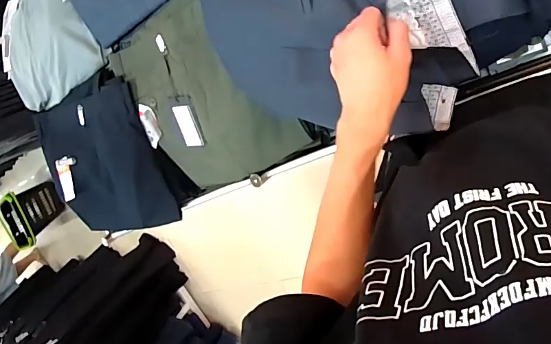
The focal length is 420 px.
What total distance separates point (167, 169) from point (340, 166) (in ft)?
1.63

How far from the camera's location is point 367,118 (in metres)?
0.39

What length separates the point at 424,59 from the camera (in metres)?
0.45

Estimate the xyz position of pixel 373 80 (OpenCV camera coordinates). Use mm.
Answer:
(91, -87, 385)

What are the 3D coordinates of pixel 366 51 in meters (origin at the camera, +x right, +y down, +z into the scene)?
(0.084, -0.116, 0.388)

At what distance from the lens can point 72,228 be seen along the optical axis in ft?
8.46

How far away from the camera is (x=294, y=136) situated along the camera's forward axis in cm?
65.7

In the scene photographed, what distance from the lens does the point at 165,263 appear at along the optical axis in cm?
212.1

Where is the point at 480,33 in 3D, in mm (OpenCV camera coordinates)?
(219, -155, 408)

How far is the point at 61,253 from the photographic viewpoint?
2.67m

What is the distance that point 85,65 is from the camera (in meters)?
0.81

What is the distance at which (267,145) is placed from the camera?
0.66m

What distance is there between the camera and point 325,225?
419mm
